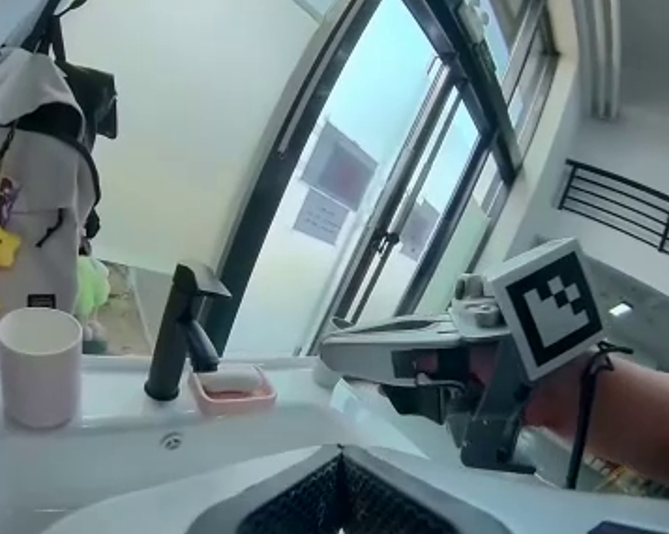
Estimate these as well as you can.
I'm trying to figure out if point 327,304 or point 533,317 is closer to the camera. Which?
Point 533,317, I think.
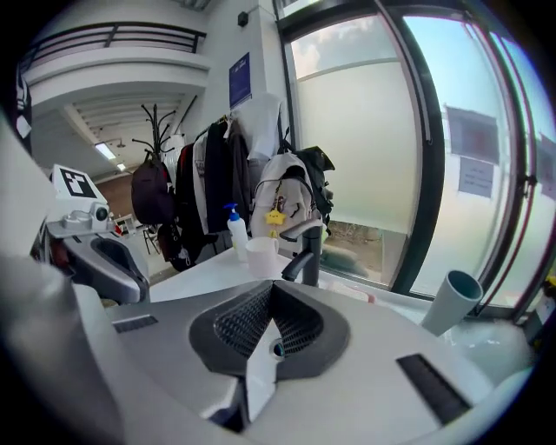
I'm trying to figure out if point 339,202 or point 315,196 is closer to the camera. Which?
Point 315,196, I think.
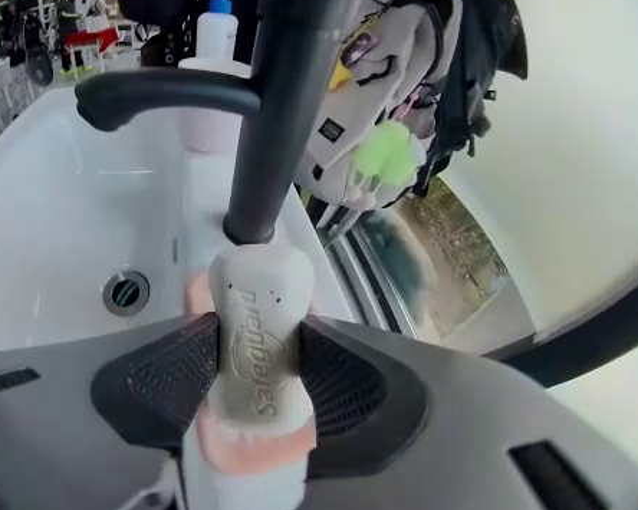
I'm trying to figure out if point 316,101 or point 404,230 is closer to the camera. Which?
Point 316,101, I think.
